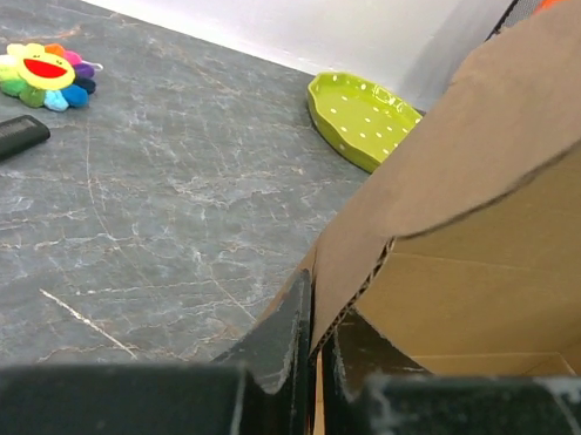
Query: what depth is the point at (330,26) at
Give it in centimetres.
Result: 60.9
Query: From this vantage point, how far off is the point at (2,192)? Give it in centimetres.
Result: 30.7
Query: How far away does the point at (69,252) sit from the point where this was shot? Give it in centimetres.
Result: 29.7
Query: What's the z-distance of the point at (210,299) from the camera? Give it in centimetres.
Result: 31.5
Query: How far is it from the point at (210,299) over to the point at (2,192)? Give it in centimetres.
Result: 14.9
